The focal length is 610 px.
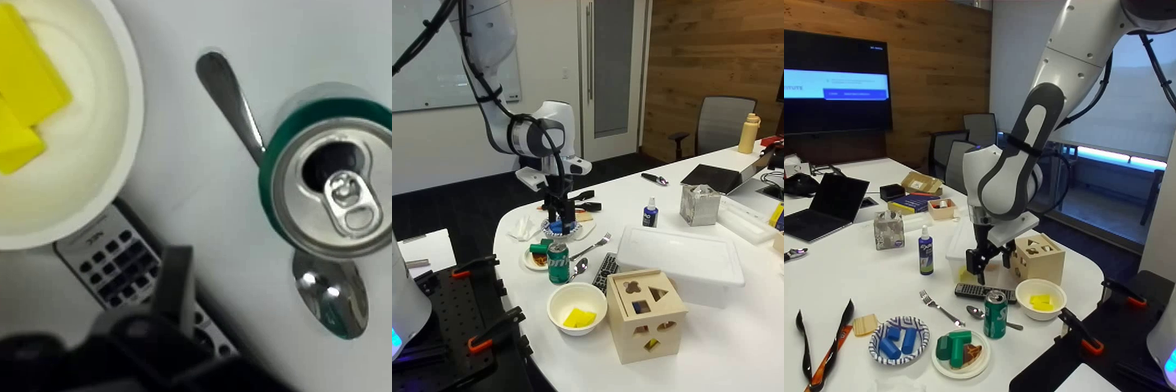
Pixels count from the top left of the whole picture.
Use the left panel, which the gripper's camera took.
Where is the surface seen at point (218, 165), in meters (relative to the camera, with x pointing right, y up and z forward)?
(0.013, 0.017, 0.340)

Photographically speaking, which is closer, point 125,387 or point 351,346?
point 125,387

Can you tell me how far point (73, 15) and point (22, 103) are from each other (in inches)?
2.09

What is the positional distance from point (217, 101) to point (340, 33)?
0.243 ft

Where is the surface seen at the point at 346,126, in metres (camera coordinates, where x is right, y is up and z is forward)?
(0.058, 0.027, 0.229)

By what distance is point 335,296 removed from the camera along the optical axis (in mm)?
330

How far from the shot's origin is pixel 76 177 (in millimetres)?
335

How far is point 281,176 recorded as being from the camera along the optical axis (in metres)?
0.24

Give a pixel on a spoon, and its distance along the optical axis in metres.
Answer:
(331, 293), 0.330 metres

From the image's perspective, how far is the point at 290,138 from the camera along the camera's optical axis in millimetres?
239

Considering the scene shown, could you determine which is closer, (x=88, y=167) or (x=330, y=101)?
(x=330, y=101)

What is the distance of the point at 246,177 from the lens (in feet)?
1.11

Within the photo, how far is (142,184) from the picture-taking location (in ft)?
1.16

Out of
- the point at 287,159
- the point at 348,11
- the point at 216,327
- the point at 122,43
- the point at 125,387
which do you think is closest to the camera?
the point at 125,387

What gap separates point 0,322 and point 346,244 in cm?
23.9

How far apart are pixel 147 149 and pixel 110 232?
51mm

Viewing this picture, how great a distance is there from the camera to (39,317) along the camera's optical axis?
0.38 metres

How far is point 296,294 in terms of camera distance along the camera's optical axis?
0.35m
